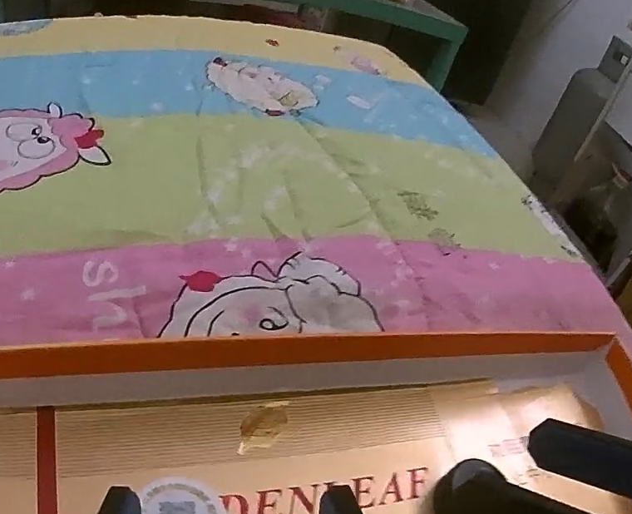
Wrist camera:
### What is the true 3D distance from the shallow orange-rimmed cardboard tray located at (264, 350) to the spot at (111, 114)?
21.8 centimeters.

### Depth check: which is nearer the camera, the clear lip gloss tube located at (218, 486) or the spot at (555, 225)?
Can't see any clear lip gloss tube.

### i need the depth for the striped cartoon-print quilt located at (155, 178)
25.9 centimeters.

### Next, the distance between the spot at (337, 27) and the spot at (265, 214).
215.5 centimeters.

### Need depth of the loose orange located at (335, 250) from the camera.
Loose orange not found.

